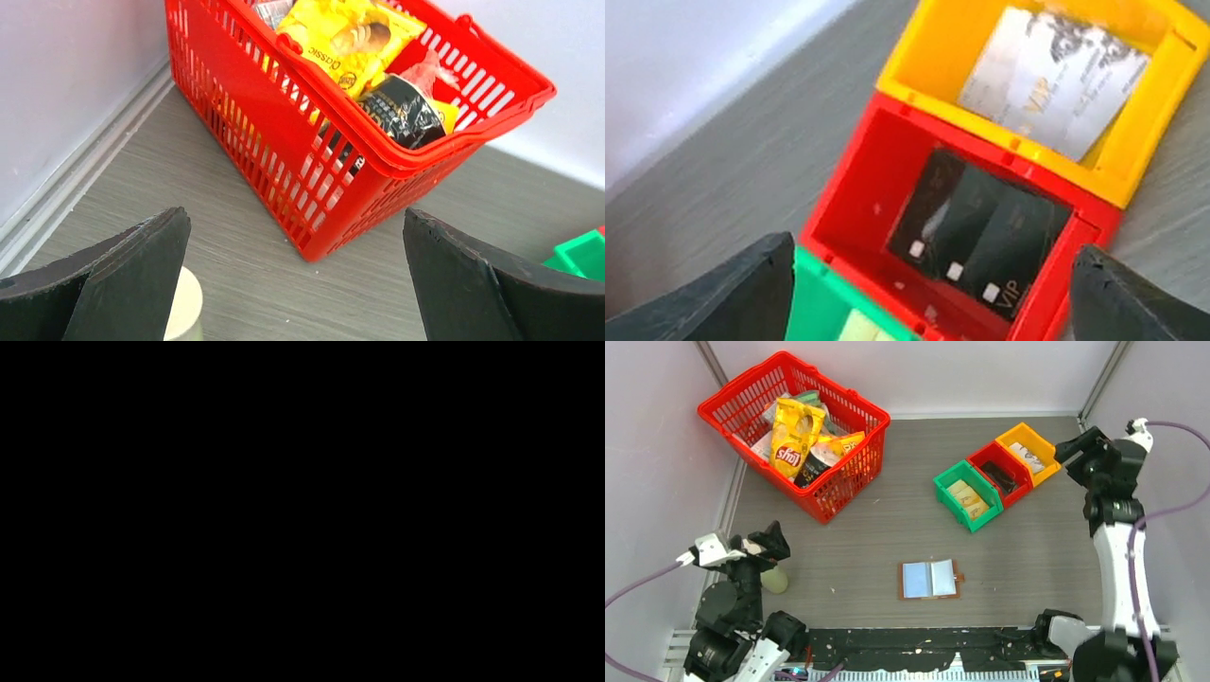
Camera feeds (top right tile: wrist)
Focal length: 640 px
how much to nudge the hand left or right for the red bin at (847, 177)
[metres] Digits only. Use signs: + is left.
+0.062
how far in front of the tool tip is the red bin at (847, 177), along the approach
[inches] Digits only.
7.9
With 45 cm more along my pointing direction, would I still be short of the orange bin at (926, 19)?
no
